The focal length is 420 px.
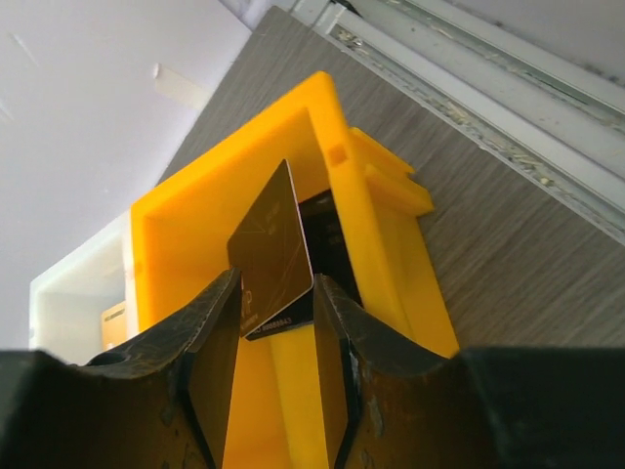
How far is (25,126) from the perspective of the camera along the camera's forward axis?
258 millimetres

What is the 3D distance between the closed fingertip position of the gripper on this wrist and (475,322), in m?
0.091

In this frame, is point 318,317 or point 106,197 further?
point 106,197

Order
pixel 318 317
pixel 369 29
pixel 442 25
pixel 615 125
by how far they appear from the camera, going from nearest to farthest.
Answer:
pixel 318 317
pixel 615 125
pixel 442 25
pixel 369 29

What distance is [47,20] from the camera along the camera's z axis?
228mm

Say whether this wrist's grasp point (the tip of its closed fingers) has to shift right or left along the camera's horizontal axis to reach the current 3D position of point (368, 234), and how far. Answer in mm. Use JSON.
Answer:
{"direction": "right", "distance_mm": 31}

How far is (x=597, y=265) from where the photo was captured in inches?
6.39

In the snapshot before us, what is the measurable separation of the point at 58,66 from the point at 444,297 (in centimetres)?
25.8

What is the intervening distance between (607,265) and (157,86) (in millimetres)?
280

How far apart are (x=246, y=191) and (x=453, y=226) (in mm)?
94

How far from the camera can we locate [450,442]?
0.040 meters

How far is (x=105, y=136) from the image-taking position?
0.969ft

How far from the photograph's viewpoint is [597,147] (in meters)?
0.173

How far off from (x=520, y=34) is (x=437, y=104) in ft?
0.158

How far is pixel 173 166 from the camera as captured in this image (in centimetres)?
33.0

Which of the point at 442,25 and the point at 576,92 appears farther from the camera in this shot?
the point at 442,25

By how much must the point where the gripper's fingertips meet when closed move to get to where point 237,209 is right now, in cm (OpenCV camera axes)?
(-2.1, -2.9, 4.8)

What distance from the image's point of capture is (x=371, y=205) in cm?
13.7

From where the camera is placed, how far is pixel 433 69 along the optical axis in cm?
23.1

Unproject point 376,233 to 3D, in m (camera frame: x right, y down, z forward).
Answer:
(0.020, 0.000, 0.133)

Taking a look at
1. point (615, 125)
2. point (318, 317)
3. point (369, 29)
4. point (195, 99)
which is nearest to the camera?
point (318, 317)

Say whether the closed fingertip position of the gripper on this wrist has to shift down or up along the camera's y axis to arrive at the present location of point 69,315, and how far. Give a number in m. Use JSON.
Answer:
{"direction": "down", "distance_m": 0.036}

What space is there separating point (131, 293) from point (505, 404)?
0.625ft

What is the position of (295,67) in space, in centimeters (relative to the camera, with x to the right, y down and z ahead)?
(-1.1, -10.7, 27.1)

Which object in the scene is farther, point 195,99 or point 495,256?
point 195,99

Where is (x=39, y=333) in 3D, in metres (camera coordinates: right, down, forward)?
(-0.172, 0.062, 0.251)

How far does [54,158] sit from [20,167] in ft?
0.071
